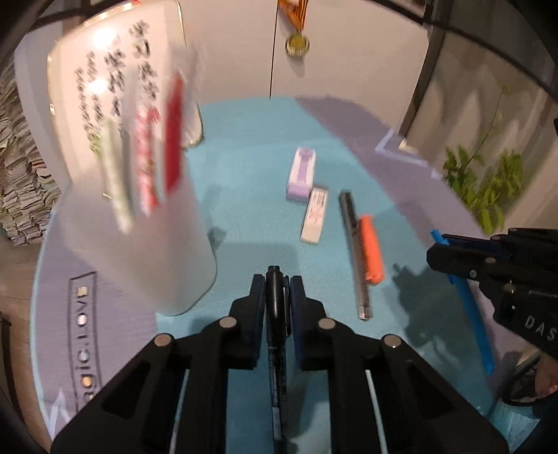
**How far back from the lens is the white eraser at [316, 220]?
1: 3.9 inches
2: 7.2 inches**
2

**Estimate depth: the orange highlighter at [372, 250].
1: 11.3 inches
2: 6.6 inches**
2

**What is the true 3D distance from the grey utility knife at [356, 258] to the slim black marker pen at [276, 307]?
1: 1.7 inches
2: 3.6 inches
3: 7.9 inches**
2

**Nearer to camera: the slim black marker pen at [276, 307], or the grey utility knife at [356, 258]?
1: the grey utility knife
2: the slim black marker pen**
2

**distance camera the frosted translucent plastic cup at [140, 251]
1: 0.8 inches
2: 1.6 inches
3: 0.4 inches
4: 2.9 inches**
4

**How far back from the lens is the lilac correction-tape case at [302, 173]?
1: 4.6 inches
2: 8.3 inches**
2

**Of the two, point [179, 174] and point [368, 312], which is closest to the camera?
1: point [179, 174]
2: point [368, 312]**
1

